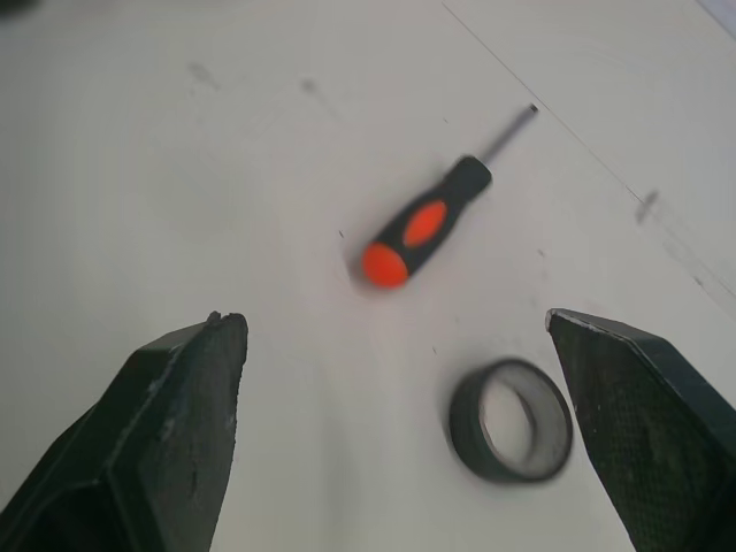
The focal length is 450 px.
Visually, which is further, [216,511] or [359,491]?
[359,491]

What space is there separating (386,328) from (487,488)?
77 millimetres

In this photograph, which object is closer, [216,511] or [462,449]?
[216,511]

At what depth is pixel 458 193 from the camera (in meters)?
0.214

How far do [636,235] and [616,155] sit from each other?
0.220 feet

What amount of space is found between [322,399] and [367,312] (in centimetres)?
4.3

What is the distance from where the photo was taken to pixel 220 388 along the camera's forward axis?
8.3 cm

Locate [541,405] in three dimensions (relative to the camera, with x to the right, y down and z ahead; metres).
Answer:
(0.076, 0.056, 0.197)

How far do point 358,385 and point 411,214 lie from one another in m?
0.075

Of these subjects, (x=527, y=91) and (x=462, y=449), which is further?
(x=527, y=91)

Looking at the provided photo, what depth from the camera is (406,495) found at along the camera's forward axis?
0.561 feet

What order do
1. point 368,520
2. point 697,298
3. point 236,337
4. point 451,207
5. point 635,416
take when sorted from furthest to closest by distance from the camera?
point 697,298 → point 451,207 → point 368,520 → point 236,337 → point 635,416

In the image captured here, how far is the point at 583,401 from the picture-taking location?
88 millimetres

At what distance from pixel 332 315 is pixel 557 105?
0.242 metres

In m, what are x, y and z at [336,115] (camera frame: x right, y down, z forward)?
(-0.016, -0.084, 0.233)

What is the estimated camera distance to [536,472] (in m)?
0.178

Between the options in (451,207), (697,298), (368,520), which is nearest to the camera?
(368,520)

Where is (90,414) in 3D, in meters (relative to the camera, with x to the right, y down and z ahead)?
(-0.036, 0.018, 0.059)

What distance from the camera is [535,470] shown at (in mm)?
179

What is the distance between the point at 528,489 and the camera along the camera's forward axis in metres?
0.188

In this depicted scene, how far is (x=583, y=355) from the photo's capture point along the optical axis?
0.088m

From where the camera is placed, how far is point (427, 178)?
0.784 ft

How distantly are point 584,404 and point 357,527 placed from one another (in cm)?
10.6
